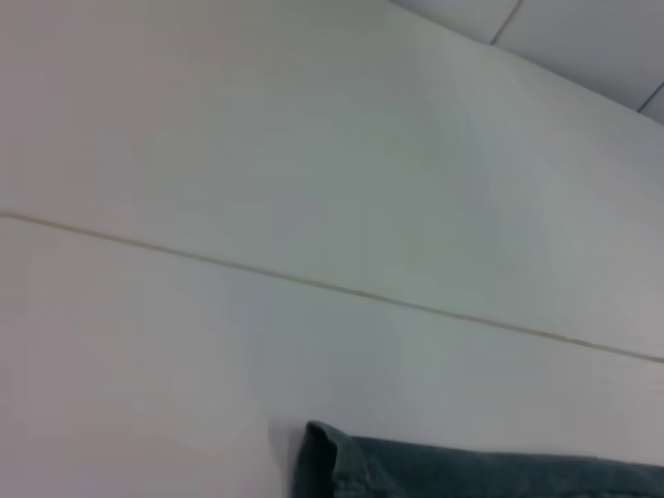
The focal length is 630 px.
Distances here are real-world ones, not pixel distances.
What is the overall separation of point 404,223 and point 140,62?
0.739 feet

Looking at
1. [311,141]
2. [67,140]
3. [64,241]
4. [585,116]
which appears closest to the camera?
[64,241]

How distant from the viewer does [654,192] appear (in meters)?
0.82

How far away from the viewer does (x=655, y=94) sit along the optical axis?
107.3cm

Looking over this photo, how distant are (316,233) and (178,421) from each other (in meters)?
0.17

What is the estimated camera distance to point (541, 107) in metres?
0.85

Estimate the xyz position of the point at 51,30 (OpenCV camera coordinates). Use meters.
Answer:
(-0.187, -0.152, 0.436)

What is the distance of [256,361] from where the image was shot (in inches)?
12.39

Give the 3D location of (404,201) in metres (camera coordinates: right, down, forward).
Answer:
(0.062, -0.040, 0.499)

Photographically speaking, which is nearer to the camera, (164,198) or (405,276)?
(164,198)

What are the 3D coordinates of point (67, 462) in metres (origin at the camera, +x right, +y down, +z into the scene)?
(-0.096, 0.079, 0.239)

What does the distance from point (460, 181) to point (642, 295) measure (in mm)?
198

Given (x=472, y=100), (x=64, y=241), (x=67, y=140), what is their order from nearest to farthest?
1. (x=64, y=241)
2. (x=67, y=140)
3. (x=472, y=100)

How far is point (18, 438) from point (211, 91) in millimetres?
310

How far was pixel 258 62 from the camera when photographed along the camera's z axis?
0.55 m

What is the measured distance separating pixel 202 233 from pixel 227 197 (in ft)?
0.14

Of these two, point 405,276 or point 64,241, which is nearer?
point 64,241

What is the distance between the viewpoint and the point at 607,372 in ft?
1.52

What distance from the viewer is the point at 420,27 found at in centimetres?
85.3

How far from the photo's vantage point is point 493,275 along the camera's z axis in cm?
48.4

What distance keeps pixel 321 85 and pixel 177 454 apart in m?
0.40

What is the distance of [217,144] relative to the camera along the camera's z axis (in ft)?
1.42

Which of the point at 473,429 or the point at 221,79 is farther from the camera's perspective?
the point at 221,79
